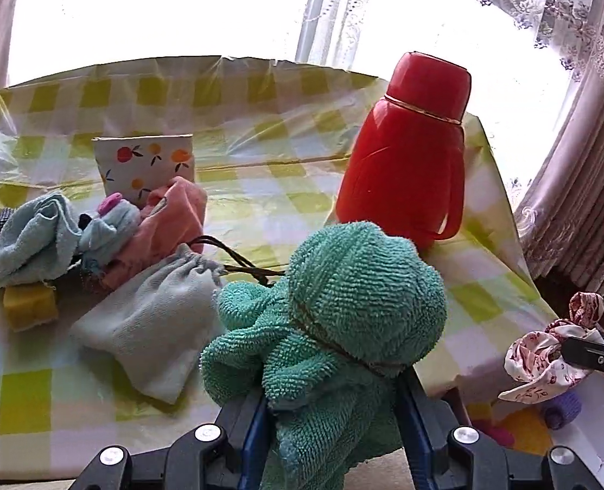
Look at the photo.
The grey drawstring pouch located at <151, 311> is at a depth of 20.3 centimetres.
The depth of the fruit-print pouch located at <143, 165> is 31.8 centimetres.
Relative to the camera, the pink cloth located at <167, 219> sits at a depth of 26.6 centimetres.
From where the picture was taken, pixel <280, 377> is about 8.5 centimetres away.
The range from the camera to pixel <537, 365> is 17.6 centimetres.
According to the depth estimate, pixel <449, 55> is 74.3 centimetres from the camera.
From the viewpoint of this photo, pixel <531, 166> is 110.3 centimetres away.
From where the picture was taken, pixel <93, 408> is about 17.9 centimetres away.
